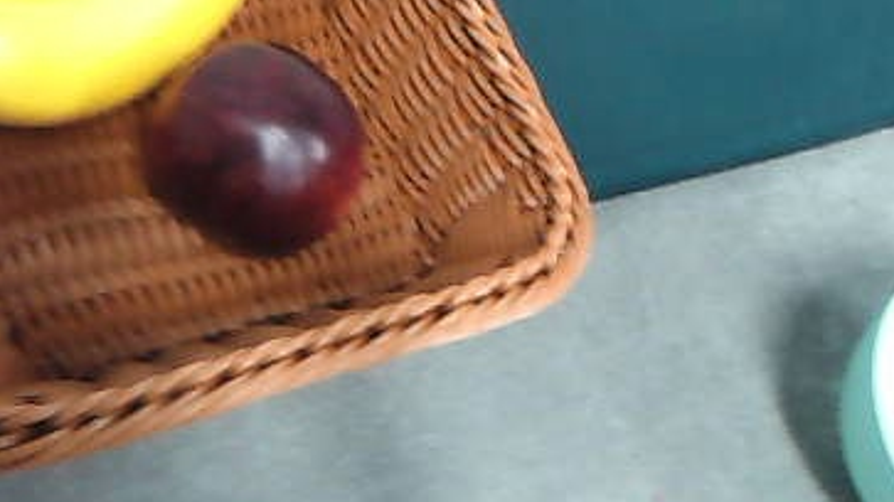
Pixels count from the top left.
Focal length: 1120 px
For the dark purple plum at (254, 151), the stationary target, which direction must the wicker basket at (30, 318) be moved horizontally in the image?

right

On screen, relative to the wicker basket at (30, 318), is the banana at (57, 47) up or down?

up

Reply with right or left: which side of the banana at (57, 47) is the dark purple plum at (254, 151) on in the image?

right

Quick check: is the dark purple plum at (254, 151) narrow enough for fingers that open to 3cm? Write 1 for yes and 0 for no.

0

In this photo, which way must the dark purple plum at (254, 151) travel vertically to reach the wicker basket at (30, 318): up or down?

down

